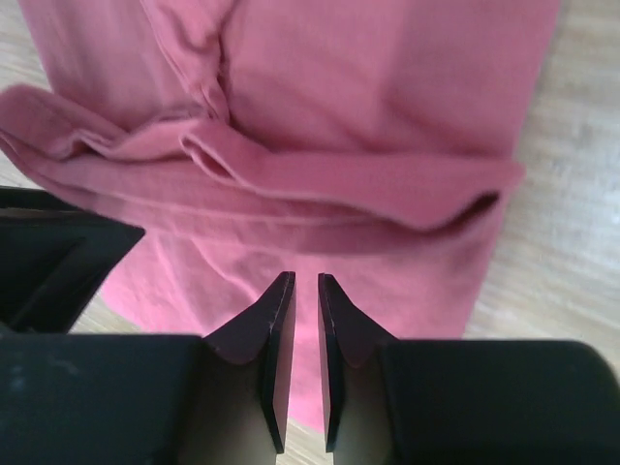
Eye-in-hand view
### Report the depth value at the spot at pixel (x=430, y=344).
0.034 meters.

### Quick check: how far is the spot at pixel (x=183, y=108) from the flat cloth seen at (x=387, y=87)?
0.088 meters.

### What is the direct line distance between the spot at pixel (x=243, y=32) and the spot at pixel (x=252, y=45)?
0.006 meters.

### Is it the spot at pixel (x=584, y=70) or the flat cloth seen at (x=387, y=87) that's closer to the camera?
The spot at pixel (x=584, y=70).

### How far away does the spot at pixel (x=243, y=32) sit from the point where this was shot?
0.146 meters.

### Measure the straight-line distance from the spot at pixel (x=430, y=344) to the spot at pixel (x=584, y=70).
0.120 meters.

